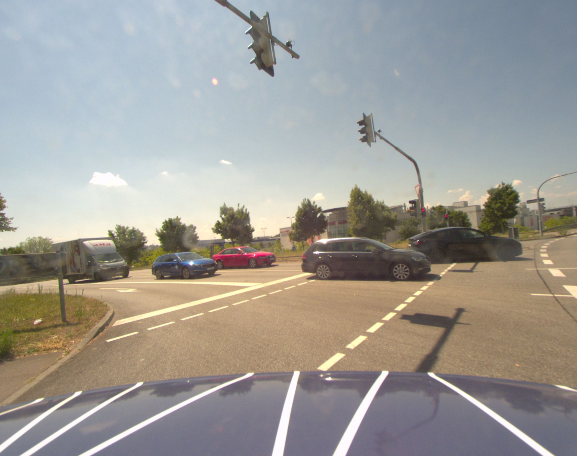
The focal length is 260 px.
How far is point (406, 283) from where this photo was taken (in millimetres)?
8670

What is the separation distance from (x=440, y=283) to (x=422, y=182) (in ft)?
30.0

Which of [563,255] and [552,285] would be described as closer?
[552,285]

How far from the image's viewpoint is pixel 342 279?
351 inches

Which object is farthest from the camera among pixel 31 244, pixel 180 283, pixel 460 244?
pixel 31 244

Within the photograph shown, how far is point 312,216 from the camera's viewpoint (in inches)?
1594

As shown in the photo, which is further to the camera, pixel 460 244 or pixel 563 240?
pixel 563 240

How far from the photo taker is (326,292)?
804 centimetres

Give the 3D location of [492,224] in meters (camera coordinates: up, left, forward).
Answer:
(0.65, -37.19, 46.56)

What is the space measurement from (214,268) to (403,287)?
996 cm

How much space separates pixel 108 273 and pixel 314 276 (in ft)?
55.1

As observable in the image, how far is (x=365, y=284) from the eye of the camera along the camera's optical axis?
8.87 metres

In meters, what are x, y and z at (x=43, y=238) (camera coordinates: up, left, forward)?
(-2.33, 55.60, 61.26)

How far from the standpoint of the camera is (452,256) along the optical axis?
1142cm

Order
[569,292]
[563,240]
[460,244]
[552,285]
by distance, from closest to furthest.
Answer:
[569,292] → [552,285] → [460,244] → [563,240]

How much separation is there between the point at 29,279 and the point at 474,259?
48.2 feet

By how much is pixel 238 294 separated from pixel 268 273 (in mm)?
4893

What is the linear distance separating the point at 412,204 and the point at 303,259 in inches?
376

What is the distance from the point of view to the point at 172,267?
14.5 metres

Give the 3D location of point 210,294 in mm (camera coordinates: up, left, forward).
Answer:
(-2359, 2777, 9333)

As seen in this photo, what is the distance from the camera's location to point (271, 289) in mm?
9028

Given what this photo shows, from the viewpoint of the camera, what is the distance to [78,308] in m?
7.65

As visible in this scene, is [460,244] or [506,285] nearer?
[506,285]
